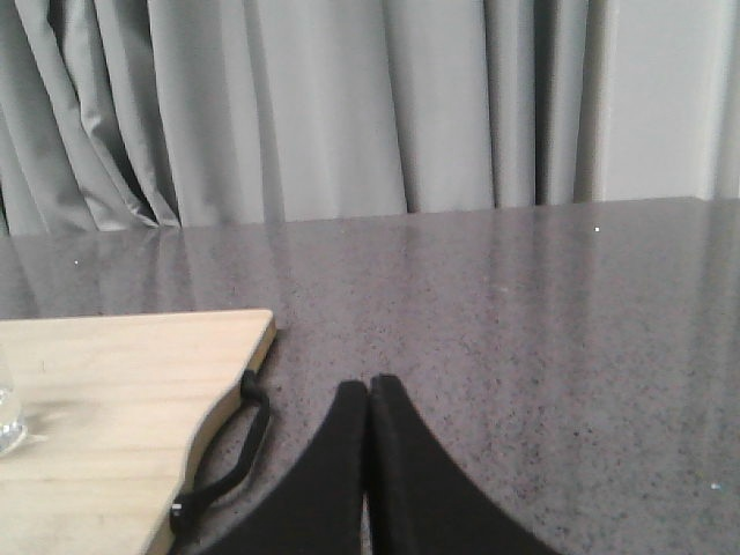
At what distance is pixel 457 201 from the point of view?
2.353 feet

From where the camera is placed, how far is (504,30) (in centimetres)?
64.6

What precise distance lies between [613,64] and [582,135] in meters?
0.087

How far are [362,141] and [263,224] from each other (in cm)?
16.4

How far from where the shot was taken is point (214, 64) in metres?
0.693

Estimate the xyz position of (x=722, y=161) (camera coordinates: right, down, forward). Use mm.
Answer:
(411, -123, 675)

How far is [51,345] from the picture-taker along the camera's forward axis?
0.373m

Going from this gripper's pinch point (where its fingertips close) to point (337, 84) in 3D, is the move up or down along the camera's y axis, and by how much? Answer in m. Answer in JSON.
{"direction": "up", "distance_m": 0.246}

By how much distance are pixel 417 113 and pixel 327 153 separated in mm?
121

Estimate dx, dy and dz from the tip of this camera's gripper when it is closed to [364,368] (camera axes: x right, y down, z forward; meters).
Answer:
(-0.007, 0.032, 0.232)

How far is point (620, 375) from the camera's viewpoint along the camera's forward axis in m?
0.322

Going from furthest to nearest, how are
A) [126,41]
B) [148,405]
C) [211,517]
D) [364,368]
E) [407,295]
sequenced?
[126,41] → [407,295] → [364,368] → [148,405] → [211,517]

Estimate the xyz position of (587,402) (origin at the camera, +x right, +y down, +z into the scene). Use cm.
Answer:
(11.2, 7.2, 29.8)

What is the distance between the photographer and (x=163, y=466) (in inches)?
9.57

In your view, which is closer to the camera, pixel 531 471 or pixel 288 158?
pixel 531 471

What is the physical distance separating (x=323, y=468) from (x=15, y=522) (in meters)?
0.200

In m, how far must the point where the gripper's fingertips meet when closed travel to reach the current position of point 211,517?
0.157

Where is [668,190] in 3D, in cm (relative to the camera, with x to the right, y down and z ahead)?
(36.2, -9.2, 70.2)

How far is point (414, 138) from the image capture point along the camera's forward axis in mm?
707

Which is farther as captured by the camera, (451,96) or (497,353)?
(451,96)

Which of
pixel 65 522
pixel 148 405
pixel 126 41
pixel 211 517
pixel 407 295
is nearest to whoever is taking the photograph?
pixel 65 522

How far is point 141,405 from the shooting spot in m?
0.293

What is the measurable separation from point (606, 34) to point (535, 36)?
0.077m

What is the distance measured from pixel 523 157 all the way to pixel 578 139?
0.243ft

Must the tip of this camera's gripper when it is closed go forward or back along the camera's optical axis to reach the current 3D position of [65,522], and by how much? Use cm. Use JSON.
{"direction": "forward", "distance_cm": 9.8}

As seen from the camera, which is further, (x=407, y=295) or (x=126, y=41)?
(x=126, y=41)

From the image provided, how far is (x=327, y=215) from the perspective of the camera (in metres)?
0.740
